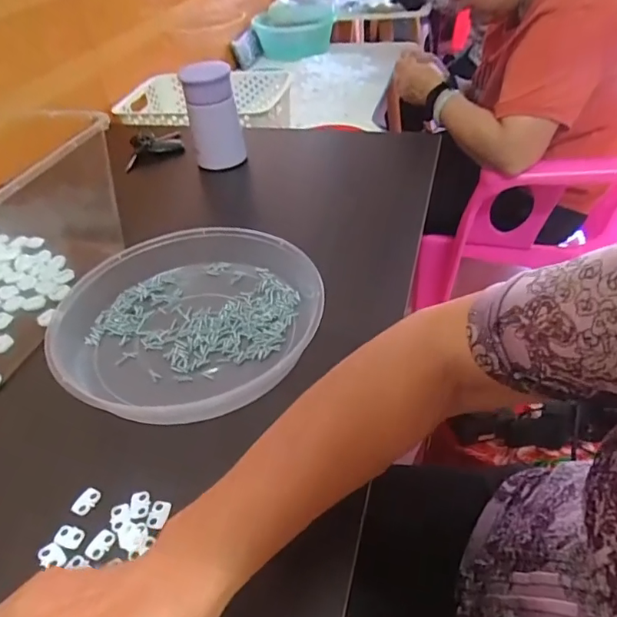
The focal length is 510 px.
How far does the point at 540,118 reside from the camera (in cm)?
88.6

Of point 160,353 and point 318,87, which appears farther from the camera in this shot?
point 318,87

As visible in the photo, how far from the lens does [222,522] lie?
9.63 inches

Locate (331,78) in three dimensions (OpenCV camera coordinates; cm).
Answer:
(5.9, -59.4, 133.9)

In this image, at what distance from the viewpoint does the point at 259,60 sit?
1.561 metres

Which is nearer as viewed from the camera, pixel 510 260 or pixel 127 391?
pixel 127 391

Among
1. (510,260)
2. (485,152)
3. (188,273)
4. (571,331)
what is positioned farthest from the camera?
(510,260)

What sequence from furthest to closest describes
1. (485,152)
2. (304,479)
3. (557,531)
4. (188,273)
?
(485,152) → (188,273) → (557,531) → (304,479)

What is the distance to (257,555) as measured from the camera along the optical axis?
244mm

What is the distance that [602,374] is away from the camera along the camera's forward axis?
0.794 feet

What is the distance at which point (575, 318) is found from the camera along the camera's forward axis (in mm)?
240

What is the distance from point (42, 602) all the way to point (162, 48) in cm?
166.8

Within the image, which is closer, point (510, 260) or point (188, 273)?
point (188, 273)

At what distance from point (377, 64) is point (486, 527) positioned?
4.195ft

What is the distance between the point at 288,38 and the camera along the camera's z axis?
61.12 inches

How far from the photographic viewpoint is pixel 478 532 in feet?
1.488

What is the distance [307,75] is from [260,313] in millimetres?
1069

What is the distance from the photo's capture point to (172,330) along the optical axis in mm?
468

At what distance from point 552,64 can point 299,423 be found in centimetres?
85.8

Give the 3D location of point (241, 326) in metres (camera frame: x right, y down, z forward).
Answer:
(-0.062, 0.017, 0.463)

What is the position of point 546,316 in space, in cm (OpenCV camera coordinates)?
(11.8, 0.4, 25.2)

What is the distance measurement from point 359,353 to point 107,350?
257 millimetres

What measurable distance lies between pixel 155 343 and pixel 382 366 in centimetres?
24.0
